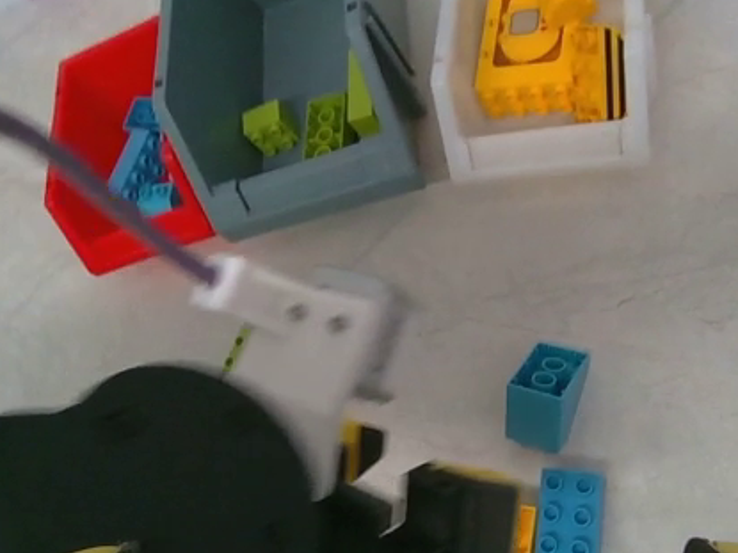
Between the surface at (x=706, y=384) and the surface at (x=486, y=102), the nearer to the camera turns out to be the surface at (x=706, y=384).
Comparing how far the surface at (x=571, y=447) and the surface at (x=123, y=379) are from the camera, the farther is the surface at (x=571, y=447).
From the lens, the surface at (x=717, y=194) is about 401 mm away.
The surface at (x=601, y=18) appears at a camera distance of 454 mm.
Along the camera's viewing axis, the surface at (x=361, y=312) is 233 mm out.
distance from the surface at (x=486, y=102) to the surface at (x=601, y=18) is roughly 91 mm
